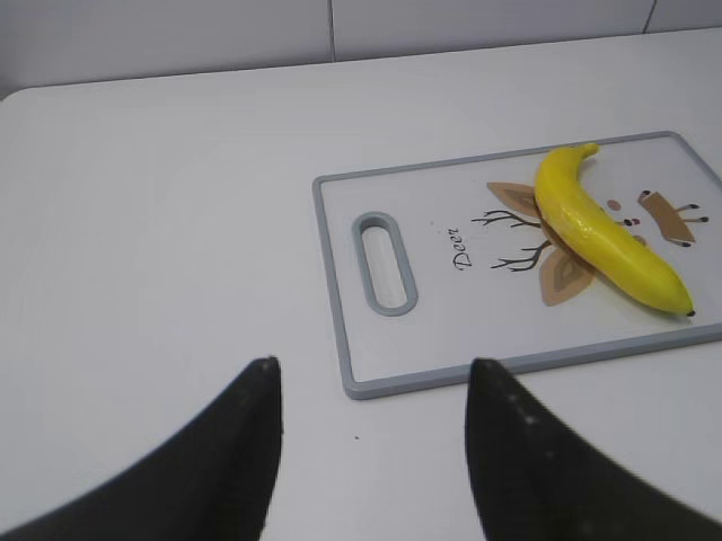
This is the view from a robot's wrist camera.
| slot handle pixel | 384,260 |
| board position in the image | 371,371 |
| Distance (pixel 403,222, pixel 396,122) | 15.2 centimetres |
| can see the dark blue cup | No |
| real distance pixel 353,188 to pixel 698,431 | 32.3 centimetres |
